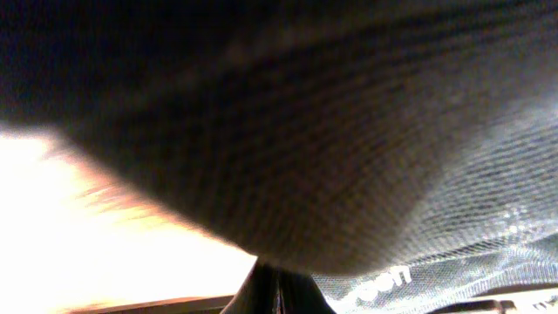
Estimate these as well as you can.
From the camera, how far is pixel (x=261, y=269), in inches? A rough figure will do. 3 inches
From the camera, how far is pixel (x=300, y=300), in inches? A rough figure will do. 2 inches
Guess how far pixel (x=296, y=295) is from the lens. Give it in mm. 61 millimetres
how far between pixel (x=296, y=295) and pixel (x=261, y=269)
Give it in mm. 15 millimetres
